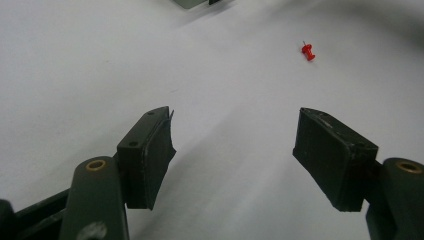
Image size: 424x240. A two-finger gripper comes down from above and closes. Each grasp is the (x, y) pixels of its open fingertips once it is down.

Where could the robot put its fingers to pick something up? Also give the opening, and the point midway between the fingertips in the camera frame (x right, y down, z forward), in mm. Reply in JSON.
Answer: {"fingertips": [[287, 52], [324, 55]], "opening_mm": 40, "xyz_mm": [89, -62, 204]}

